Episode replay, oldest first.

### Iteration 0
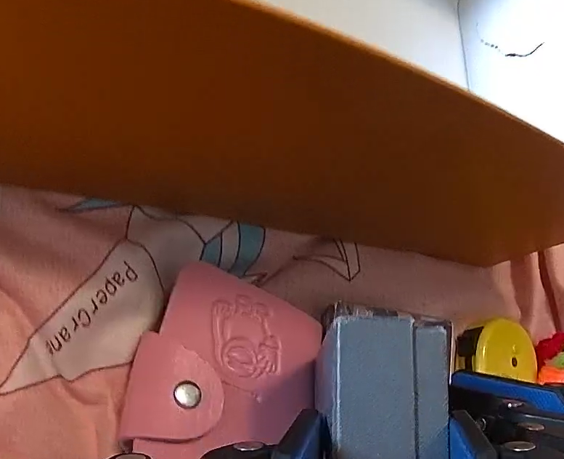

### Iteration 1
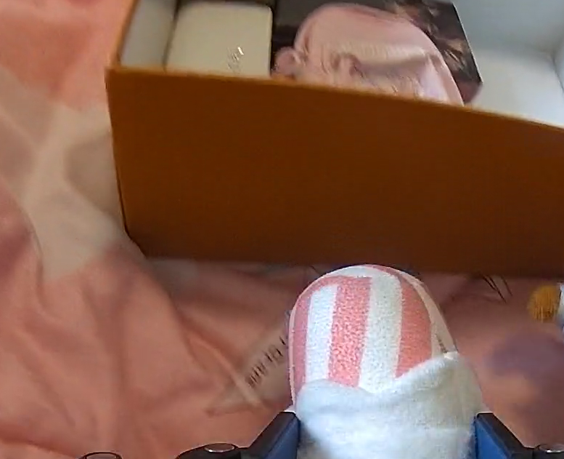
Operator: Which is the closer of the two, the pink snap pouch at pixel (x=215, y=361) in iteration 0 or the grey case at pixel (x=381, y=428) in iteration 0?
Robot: The grey case.
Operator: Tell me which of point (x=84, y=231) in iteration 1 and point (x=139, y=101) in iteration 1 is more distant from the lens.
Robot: Point (x=84, y=231) in iteration 1.
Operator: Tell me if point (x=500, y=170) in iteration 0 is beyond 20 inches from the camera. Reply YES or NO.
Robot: NO.
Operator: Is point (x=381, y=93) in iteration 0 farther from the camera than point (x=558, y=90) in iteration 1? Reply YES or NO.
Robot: NO.
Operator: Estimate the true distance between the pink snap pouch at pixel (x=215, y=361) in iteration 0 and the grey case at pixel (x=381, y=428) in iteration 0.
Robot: 3.1 inches.
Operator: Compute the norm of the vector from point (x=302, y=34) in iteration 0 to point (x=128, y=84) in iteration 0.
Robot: 1.9 inches.
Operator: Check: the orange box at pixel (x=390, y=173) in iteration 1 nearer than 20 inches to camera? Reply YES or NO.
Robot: YES.
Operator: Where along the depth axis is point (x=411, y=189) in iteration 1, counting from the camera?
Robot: 8.3 inches.
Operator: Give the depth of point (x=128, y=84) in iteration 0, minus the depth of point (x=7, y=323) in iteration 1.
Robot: -1.7 inches.
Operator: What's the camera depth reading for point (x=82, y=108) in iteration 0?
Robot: 5.6 inches.
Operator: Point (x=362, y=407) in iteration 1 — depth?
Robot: 5.1 inches.
